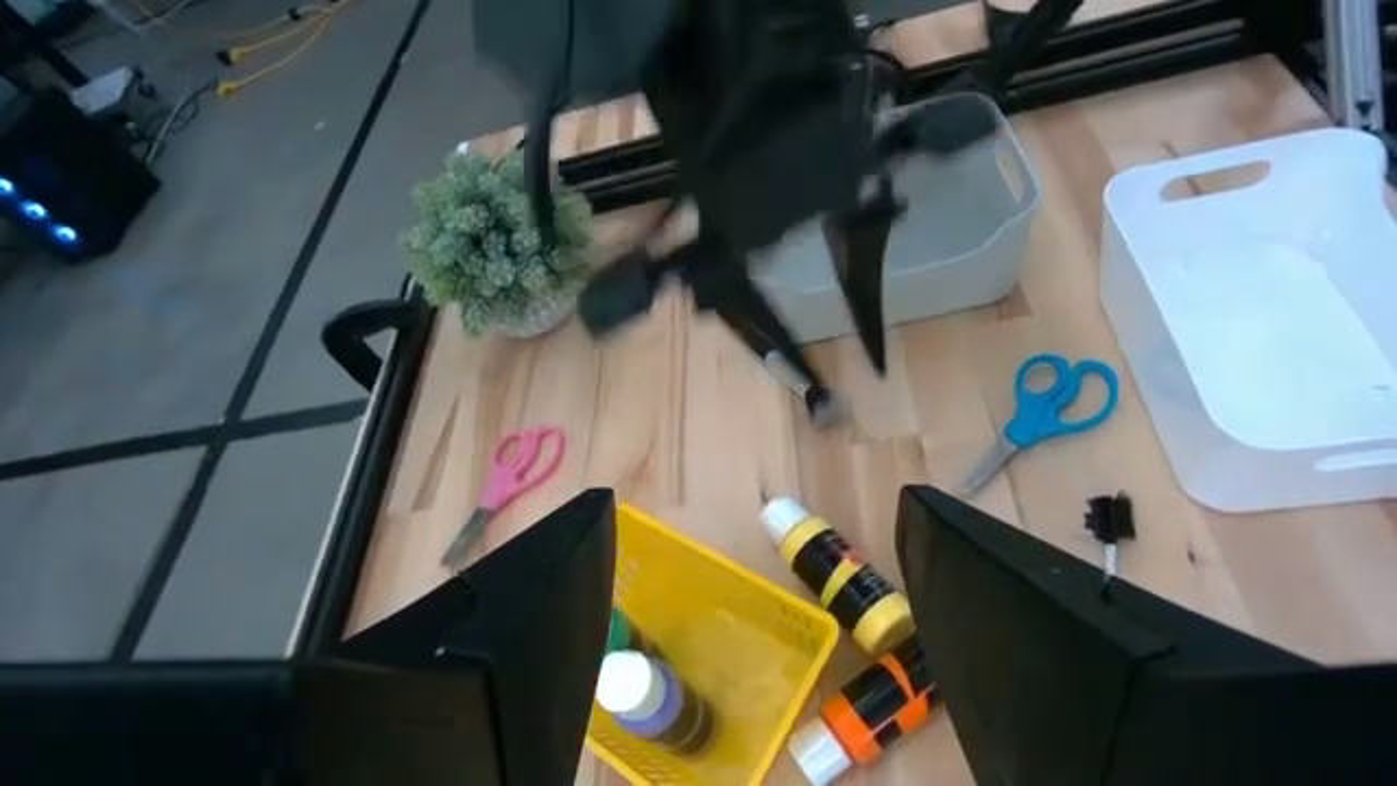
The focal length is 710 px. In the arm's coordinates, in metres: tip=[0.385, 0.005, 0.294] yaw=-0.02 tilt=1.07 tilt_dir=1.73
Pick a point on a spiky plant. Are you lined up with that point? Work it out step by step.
Spiky plant: pixel (500, 230)
Spot straight below the gripper: below the image
Offset right in the image ≈ -0.213 m
Offset up in the image ≈ 0.359 m
Image right, in the arm's axes = (cos(yaw), sin(yaw)) = (cos(-0.02), sin(-0.02)) = (1.000, -0.020)
Image up, in the arm's axes = (-sin(yaw), cos(yaw)) = (0.020, 1.000)
Move = offset right × image right + offset up × image up = -0.213 × (1.000, -0.020) + 0.359 × (0.020, 1.000) = (-0.206, 0.363) m
New position = tip + move = (0.385, 0.005) + (-0.206, 0.363) = (0.179, 0.368) m
Length of the move = √((-0.206)² + 0.363²) = 0.417 m
Lined up (within 0.02 m)? 0.417 ≥ 0.02, so no
